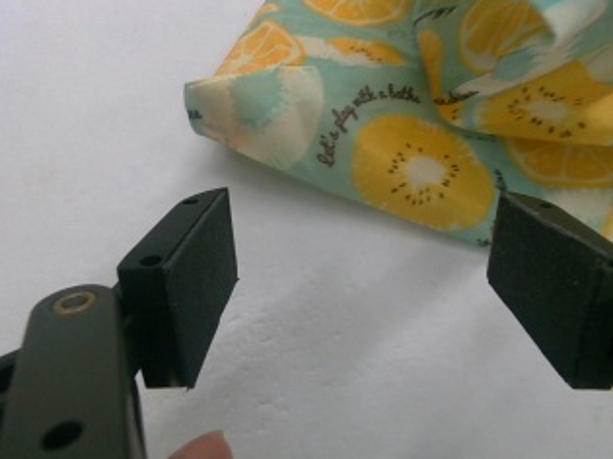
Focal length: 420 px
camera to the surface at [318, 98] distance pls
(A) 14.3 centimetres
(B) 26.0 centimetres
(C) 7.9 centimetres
(A) 14.3 centimetres
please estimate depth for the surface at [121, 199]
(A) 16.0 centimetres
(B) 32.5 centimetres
(A) 16.0 centimetres
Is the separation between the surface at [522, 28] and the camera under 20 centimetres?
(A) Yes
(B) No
(A) Yes
